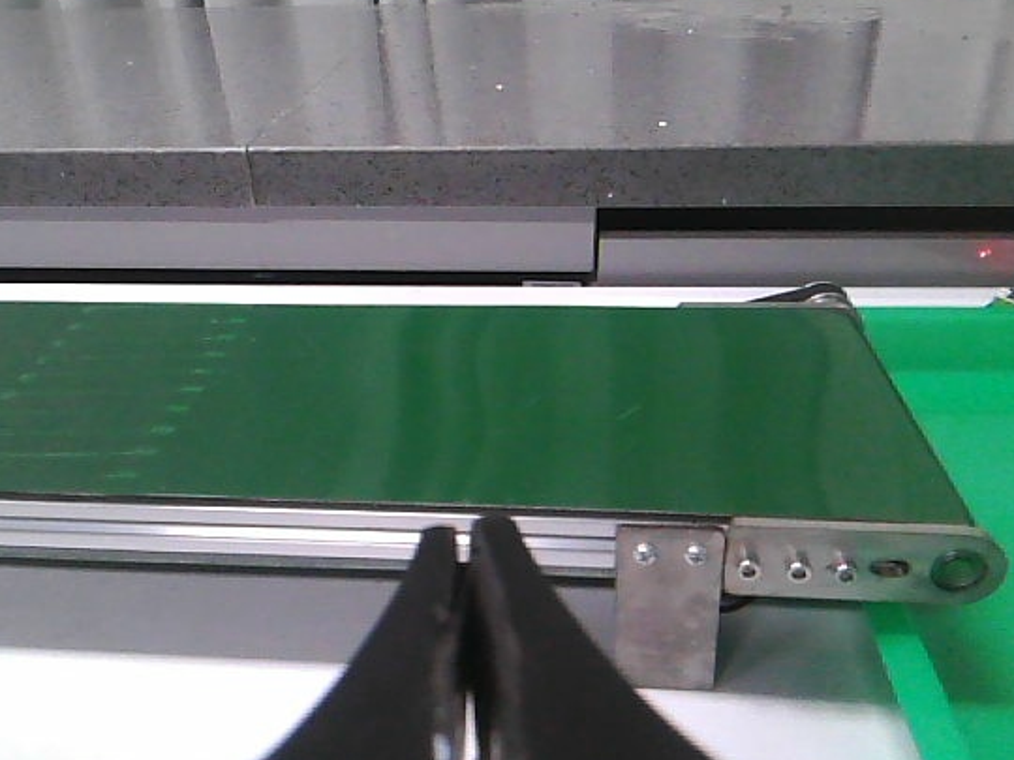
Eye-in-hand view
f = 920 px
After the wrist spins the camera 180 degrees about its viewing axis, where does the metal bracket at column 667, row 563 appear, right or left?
left
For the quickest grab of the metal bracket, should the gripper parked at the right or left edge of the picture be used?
right
